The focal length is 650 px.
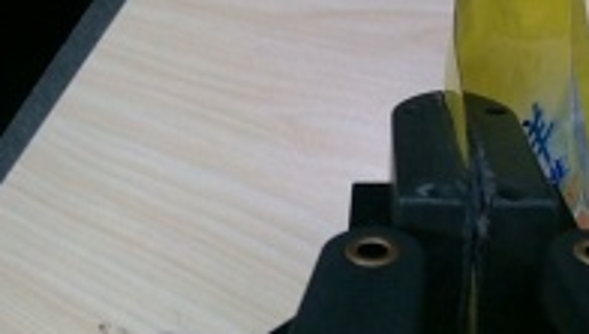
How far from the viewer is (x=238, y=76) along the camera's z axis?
382 millimetres

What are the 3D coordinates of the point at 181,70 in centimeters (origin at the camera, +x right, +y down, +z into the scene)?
(-6.7, -5.9, 40.1)

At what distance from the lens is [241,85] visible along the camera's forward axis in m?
0.379

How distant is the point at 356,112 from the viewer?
1.118 ft

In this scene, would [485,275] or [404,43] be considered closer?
[485,275]

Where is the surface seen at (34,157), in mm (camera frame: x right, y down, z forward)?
(-154, -7, 415)

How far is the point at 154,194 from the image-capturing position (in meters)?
0.369

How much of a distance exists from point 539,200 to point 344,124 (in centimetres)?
26.7

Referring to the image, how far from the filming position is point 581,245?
70 mm

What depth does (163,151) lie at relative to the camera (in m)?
0.379

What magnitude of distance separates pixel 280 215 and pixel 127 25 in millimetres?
185

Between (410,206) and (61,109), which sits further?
(61,109)

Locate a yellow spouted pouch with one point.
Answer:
[527,19]

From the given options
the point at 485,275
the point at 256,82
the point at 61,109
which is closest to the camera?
the point at 485,275

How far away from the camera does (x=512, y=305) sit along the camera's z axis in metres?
0.078

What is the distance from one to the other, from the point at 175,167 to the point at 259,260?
0.080 meters

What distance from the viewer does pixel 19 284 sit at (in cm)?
37.8

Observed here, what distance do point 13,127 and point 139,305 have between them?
79.6 cm
